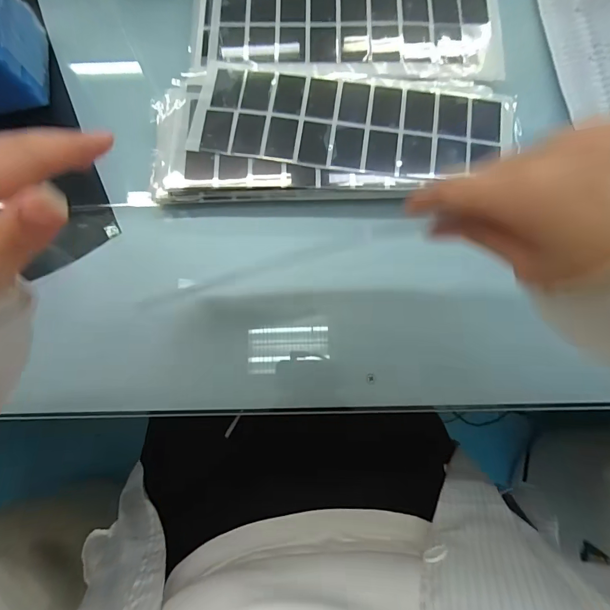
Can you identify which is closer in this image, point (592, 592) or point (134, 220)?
point (592, 592)

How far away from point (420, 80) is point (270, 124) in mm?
143

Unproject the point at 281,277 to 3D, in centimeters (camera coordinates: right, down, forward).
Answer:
(-2.4, -2.8, 34.6)

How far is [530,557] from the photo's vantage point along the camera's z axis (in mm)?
271

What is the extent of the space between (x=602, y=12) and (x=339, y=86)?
286 mm

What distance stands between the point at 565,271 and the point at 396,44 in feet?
0.975

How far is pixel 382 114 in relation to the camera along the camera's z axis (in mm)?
322

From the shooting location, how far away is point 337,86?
325 millimetres

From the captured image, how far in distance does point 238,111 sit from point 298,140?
6.1cm

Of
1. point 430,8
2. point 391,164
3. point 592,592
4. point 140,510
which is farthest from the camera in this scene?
point 140,510

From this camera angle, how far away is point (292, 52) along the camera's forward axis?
1.098ft

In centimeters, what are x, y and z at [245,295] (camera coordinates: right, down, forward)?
(-5.6, -1.1, 33.8)

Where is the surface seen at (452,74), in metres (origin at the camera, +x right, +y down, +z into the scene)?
(0.133, -0.212, 0.337)

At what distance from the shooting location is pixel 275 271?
345 mm

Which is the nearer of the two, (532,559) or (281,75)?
(532,559)

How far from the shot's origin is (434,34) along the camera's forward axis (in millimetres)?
343

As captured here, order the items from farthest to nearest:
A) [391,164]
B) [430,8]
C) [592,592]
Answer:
[430,8] → [391,164] → [592,592]

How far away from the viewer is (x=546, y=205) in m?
0.147

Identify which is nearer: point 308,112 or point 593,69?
point 308,112

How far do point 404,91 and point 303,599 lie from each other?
1.295 ft

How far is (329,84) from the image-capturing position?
325 mm

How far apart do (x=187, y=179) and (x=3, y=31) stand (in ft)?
0.634

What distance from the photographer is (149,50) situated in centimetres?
45.8
